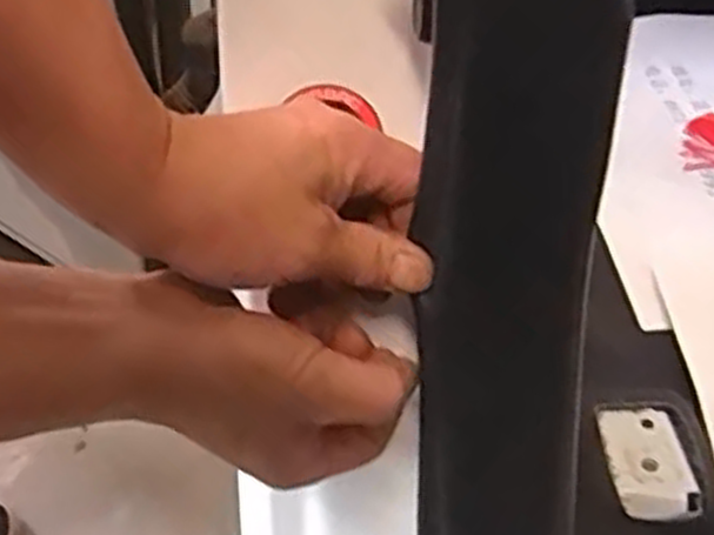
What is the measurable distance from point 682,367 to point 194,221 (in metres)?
0.443

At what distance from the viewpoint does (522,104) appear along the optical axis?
0.325m

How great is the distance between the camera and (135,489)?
108.8 cm

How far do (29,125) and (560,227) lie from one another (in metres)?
0.187

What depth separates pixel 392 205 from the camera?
0.370m

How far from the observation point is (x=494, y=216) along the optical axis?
1.145ft

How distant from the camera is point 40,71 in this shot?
0.306m

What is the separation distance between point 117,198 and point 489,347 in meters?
0.154

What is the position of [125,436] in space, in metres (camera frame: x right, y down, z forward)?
(-0.275, 0.202, 1.125)

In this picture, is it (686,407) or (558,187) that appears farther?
(686,407)

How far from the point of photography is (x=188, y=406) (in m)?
0.347

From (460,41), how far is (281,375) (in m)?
0.136

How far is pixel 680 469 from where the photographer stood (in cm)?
57.4

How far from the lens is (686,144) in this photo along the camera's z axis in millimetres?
859

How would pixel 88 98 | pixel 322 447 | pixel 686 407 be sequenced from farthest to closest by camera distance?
pixel 686 407 > pixel 322 447 > pixel 88 98

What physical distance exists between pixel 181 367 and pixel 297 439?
0.192 ft

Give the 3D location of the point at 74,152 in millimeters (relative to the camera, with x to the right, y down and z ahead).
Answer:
(-95, -39, 320)

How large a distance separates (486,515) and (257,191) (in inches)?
6.93

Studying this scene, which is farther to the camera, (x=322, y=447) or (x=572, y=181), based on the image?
(x=322, y=447)

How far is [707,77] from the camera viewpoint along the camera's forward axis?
3.133ft

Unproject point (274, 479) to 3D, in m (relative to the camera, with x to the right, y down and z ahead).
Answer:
(-0.033, 0.086, 0.382)

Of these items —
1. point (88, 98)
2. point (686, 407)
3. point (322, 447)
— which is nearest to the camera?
point (88, 98)

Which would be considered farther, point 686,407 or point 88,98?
point 686,407
